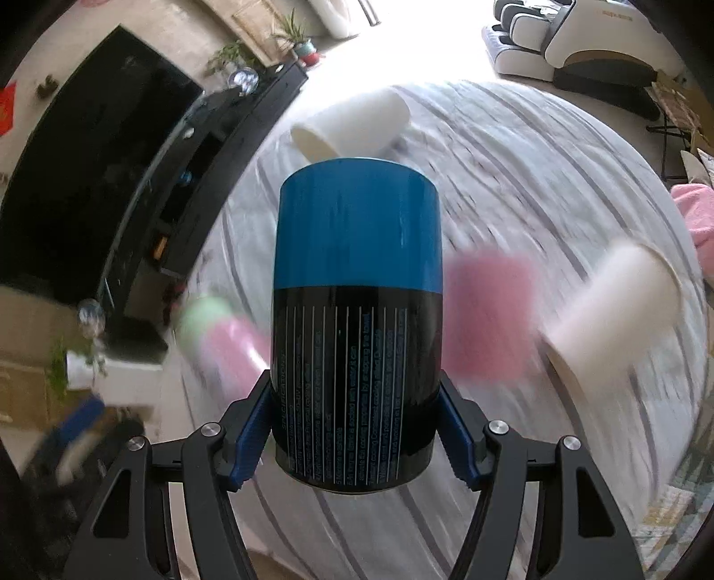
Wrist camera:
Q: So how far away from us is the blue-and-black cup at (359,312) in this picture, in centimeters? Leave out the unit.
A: 8.0
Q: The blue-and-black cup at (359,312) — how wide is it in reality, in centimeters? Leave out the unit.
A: 5.9
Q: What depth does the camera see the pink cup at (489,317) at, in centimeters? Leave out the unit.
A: 12.6
